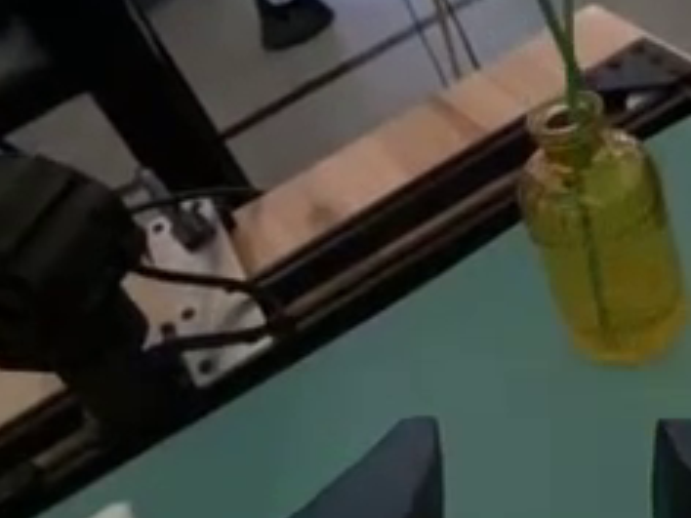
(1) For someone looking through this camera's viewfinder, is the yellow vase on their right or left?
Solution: right
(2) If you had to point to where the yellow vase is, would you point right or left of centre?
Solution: right
